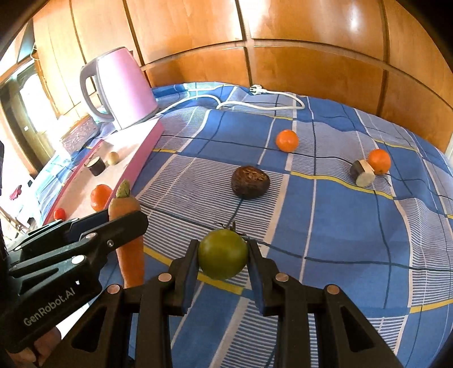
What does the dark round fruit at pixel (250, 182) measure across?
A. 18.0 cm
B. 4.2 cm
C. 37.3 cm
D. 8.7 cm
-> B.
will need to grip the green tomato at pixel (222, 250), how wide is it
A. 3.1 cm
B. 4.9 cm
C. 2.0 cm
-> A.
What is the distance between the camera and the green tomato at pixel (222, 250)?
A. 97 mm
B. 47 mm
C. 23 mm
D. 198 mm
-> A.
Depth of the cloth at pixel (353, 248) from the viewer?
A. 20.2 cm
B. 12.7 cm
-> B.
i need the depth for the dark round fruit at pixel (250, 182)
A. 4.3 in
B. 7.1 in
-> B.
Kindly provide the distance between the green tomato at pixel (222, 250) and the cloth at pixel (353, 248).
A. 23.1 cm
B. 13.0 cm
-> B.
